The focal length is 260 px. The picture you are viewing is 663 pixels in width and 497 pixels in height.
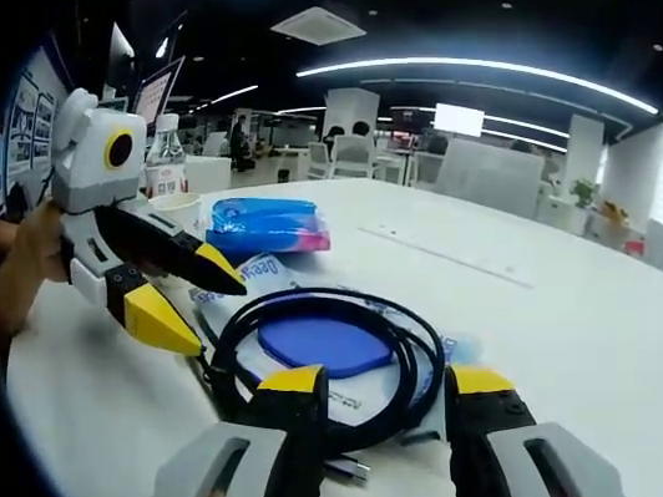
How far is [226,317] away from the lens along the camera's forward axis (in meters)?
0.192

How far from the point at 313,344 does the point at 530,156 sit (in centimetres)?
109.6

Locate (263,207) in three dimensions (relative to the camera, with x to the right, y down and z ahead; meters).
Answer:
(-0.082, -0.048, 0.307)

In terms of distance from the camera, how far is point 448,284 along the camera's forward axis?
0.920 ft

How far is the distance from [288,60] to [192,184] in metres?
3.624

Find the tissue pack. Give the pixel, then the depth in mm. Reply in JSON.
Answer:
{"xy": [264, 224], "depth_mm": 278}

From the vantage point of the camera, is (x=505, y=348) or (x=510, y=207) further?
(x=510, y=207)

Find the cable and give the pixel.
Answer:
(405, 386)

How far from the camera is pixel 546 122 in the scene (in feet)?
10.786

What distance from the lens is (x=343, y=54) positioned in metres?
3.477

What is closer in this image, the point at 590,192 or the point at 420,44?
the point at 590,192

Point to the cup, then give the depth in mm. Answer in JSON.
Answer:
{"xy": [181, 209], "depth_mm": 209}

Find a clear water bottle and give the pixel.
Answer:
(165, 166)

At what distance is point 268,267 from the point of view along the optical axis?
257 millimetres

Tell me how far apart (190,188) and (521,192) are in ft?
6.551

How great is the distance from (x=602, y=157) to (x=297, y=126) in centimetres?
612.6

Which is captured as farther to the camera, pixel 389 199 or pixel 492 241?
pixel 389 199

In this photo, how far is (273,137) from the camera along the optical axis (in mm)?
4880

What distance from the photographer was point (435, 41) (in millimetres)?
2514

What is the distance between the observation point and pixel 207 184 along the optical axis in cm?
177.7

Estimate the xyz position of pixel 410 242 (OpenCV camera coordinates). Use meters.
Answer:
(0.123, -0.010, 0.401)
